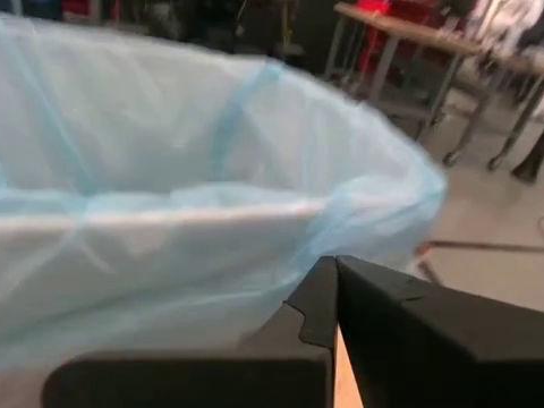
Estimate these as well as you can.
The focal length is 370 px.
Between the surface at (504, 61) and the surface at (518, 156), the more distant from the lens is the surface at (518, 156).
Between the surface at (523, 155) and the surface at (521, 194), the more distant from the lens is the surface at (523, 155).
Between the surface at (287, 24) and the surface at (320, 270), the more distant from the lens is the surface at (287, 24).
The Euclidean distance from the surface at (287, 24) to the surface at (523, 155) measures 2.96 m.
